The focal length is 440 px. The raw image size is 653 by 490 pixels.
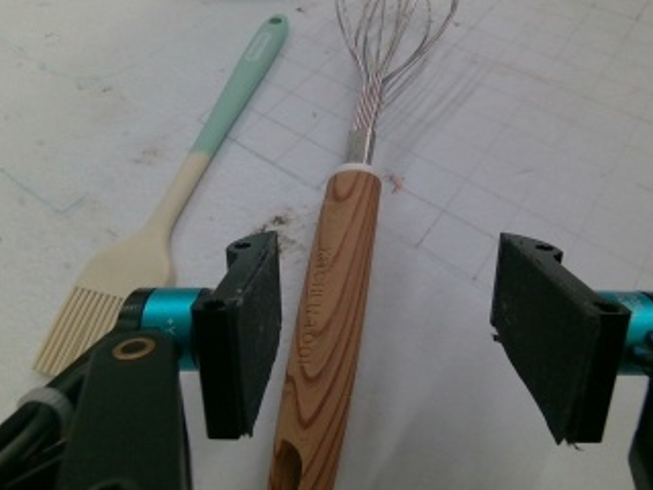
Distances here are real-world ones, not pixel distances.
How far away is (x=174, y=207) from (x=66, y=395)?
0.118 meters

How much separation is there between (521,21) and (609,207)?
12.9cm

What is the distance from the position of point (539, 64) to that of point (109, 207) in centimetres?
21.4

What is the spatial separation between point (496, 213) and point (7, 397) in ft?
0.595

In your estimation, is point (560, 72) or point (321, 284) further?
point (560, 72)

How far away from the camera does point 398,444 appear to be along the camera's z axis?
130mm

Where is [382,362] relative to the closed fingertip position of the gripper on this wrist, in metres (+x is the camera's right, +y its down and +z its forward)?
(0.004, 0.031, 0.030)

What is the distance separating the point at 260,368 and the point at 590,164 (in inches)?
6.65

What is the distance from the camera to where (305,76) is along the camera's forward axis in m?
0.222

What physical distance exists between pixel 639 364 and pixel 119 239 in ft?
0.555

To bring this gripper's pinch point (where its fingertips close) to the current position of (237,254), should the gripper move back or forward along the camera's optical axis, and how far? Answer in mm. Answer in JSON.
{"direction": "back", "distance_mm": 19}

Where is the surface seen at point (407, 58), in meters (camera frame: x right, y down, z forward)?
(0.042, -0.096, 0.226)

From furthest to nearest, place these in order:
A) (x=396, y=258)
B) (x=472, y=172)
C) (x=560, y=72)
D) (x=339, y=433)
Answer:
(x=560, y=72) > (x=472, y=172) > (x=396, y=258) > (x=339, y=433)

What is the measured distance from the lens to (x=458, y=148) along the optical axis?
0.627ft

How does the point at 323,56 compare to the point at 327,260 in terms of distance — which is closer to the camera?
the point at 327,260

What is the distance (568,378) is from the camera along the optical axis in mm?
72

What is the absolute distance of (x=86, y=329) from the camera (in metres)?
0.149

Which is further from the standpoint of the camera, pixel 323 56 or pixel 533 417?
pixel 323 56

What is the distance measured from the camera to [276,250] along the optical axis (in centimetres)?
10.4

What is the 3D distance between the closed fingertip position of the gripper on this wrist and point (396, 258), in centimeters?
5.2

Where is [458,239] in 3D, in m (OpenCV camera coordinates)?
(0.050, -0.002, 0.166)

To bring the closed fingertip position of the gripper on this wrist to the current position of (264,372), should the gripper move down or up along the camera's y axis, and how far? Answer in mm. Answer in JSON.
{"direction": "down", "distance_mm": 18}

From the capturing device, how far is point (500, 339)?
102mm

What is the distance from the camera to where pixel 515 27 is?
0.776 feet

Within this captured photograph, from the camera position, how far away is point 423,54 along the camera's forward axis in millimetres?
227

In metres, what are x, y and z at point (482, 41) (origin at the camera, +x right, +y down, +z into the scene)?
(0.083, -0.108, 0.230)

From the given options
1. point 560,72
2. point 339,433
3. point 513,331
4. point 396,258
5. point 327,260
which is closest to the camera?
point 513,331
